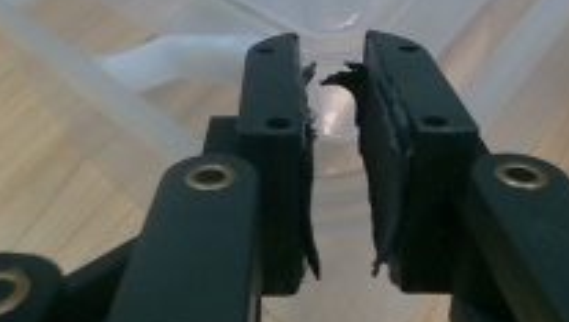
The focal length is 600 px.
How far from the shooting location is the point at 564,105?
23.9 centimetres

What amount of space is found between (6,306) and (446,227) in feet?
0.187

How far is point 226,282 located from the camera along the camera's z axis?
0.061 m

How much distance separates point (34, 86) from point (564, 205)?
263 mm

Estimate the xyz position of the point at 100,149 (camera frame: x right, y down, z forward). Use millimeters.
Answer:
(-74, -5, 243)

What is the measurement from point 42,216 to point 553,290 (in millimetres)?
221

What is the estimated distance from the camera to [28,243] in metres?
0.236

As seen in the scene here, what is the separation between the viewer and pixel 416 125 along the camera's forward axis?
8.4 centimetres

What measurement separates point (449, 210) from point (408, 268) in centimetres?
1.2

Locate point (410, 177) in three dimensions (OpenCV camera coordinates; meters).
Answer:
(0.018, 0.002, 0.085)

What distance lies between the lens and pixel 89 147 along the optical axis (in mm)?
250

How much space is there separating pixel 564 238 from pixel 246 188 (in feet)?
0.121

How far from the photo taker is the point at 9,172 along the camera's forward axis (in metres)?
0.257

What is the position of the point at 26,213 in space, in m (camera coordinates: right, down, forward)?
(-0.104, 0.021, 0.245)

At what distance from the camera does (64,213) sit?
0.242 meters

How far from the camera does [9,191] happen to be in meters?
0.252

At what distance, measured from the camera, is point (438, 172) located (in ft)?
0.275
